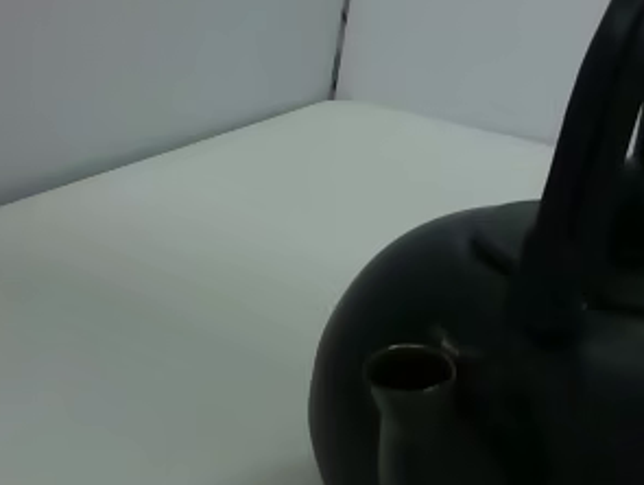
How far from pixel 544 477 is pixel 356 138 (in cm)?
49.9

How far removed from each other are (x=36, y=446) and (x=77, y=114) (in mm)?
266

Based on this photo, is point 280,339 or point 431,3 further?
point 431,3

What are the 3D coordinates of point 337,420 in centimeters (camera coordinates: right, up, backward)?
(0.4, -4.2, -31.2)

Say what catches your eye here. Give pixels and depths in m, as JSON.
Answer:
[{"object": "teapot", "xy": [612, 455], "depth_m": 0.279}]

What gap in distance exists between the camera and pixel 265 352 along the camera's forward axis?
0.460 meters

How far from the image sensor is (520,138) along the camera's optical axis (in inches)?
31.81

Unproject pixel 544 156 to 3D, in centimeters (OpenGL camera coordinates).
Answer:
(12.4, 4.8, -77.5)

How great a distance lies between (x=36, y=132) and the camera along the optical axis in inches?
23.00

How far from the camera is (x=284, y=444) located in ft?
1.299

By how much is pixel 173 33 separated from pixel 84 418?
313 millimetres

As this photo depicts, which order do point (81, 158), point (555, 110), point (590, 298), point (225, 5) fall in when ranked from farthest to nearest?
point (555, 110), point (225, 5), point (81, 158), point (590, 298)

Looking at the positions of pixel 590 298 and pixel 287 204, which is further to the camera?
pixel 287 204

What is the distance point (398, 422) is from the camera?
0.238m

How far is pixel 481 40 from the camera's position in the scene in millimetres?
812

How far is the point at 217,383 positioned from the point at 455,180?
0.305 m

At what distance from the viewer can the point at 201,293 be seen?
50.4cm

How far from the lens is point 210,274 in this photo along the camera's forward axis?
0.525 metres
